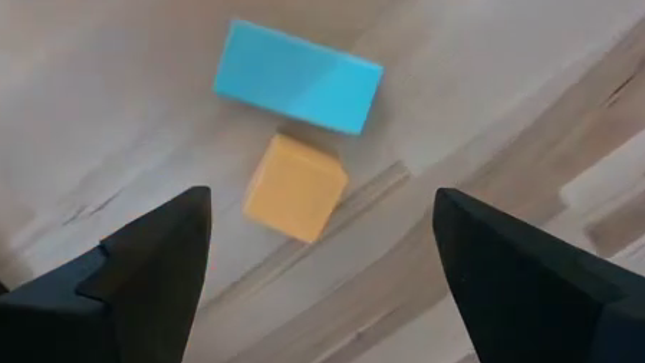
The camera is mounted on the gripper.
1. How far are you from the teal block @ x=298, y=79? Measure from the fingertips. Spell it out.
eight centimetres
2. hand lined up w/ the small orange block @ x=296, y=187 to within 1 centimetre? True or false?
false
